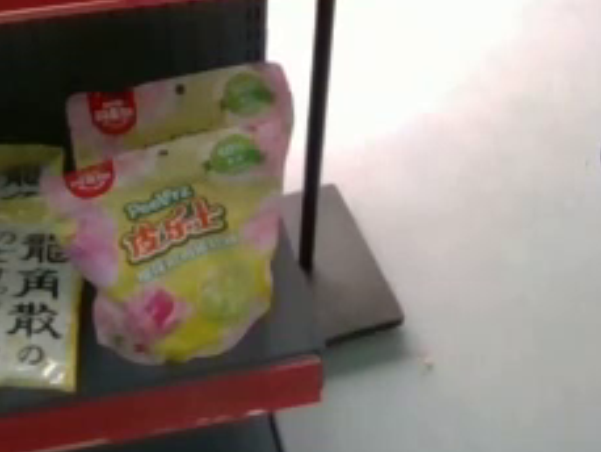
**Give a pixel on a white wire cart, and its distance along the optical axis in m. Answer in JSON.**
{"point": null, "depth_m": null}

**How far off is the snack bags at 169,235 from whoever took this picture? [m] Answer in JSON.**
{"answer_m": 0.64}

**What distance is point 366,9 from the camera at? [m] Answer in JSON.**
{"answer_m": 2.08}

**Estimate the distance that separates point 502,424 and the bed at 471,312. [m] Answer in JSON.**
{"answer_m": null}

